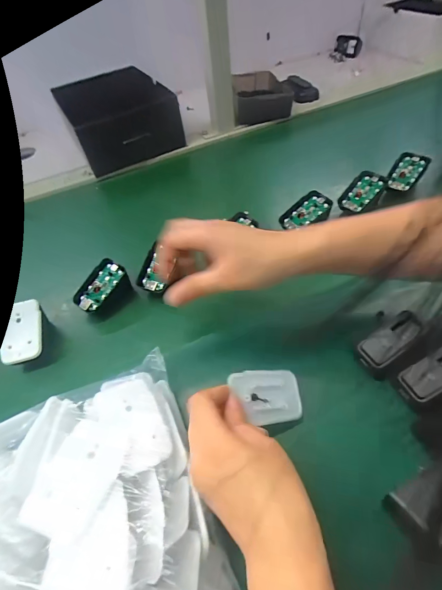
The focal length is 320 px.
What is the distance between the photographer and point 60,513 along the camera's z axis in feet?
0.642

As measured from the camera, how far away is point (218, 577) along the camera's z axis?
225 mm

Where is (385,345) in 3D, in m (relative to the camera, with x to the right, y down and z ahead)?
(0.157, 0.048, 0.305)

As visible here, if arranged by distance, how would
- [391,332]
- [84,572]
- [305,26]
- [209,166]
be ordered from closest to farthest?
[84,572], [391,332], [209,166], [305,26]

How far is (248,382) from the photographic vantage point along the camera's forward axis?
0.929ft

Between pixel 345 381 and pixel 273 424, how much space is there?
94 millimetres

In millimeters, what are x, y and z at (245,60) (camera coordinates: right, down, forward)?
(69, -659, 897)

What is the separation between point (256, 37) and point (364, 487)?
3.048 feet

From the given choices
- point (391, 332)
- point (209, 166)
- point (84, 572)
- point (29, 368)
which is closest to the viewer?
point (84, 572)

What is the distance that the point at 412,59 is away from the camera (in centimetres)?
76.2

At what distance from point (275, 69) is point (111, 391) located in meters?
0.915

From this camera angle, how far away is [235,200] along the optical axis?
0.685m

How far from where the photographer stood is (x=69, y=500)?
201 mm

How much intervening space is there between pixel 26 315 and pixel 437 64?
1.052 metres

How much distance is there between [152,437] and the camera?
0.243 metres

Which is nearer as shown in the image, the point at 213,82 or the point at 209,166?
the point at 213,82

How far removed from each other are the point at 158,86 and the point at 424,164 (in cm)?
46.9

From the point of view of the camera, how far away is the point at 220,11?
530mm

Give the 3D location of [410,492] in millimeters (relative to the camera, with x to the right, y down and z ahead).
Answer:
(139, 144, 234)

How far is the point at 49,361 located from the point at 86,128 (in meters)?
0.380

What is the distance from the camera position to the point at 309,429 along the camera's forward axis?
0.312 m

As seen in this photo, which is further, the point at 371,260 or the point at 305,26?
the point at 305,26
